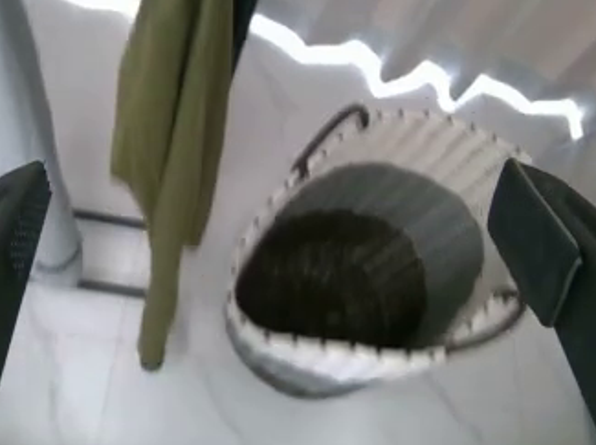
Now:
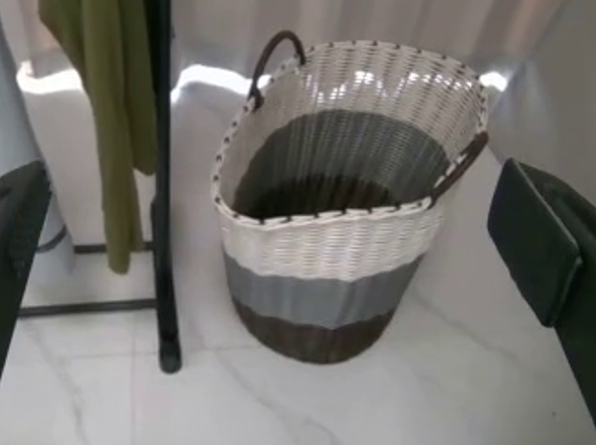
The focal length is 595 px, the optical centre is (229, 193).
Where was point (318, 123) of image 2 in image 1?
[362, 171]
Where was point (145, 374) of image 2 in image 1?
[125, 366]
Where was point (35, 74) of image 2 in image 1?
out of view
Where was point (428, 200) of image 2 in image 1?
[441, 353]
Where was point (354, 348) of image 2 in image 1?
[330, 393]
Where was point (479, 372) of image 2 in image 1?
[441, 441]
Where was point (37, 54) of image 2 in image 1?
out of view
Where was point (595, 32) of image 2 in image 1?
out of view
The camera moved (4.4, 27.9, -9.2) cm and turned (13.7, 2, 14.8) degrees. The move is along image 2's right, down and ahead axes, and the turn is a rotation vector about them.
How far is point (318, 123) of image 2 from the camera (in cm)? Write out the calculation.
In image 1: (362, 171)
Lens distortion: small
Without the rotation = (362, 171) rotated by (-13.7, -2, -14.8) degrees = (350, 282)
Shift in y = 282 - 123 = 159 px
Pixels from centre = 282 - 193 = 89 px
Depth = (focal length · move down - pixels from centre · move ahead) / shift = (595 · 27.9 - 89 · (-9.2)) / 159 = (16600.5 - (-818.8)) / 159 = 17419.3 / 159 = 109.6 cm
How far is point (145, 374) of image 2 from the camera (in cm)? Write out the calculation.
In image 1: (125, 366)
Lens distortion: small
Without the rotation = (125, 366) rotated by (-13.7, -2, -14.8) degrees = (164, 563)
Shift in y = 563 - 374 = 189 px
Pixels from centre = 563 - 193 = 370 px
Depth = (focal length · move down - pixels from centre · move ahead) / shift = (595 · 27.9 - 370 · (-9.2)) / 189 = (16600.5 - (-3404)) / 189 = 20004.5 / 189 = 105.8 cm
